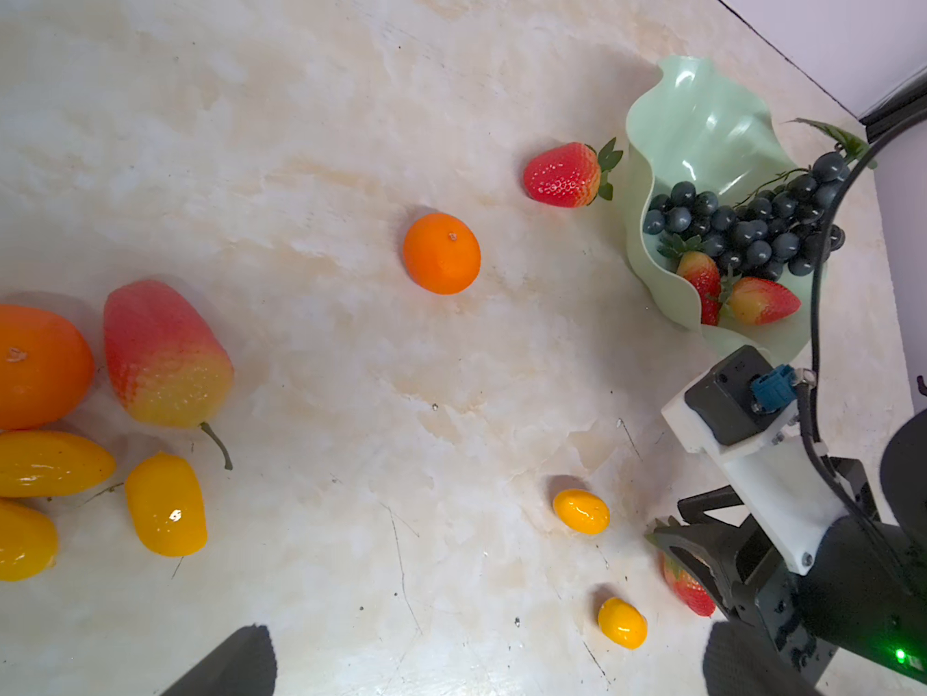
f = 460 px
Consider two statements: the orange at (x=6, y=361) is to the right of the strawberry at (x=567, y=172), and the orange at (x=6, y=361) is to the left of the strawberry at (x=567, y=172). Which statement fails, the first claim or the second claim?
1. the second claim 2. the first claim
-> 2. the first claim
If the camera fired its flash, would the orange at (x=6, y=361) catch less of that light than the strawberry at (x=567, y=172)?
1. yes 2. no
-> 2. no
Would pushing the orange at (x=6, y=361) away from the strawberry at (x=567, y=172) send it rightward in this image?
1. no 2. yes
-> 1. no
